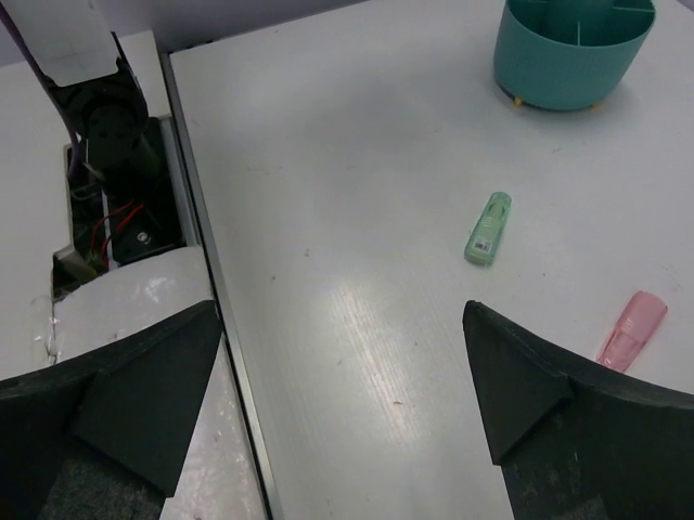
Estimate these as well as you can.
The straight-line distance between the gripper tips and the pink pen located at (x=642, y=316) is 32.0 cm.
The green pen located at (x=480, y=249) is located 27.3 cm from the end effector's fingertips.
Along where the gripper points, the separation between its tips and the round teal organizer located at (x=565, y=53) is 34.2 cm.
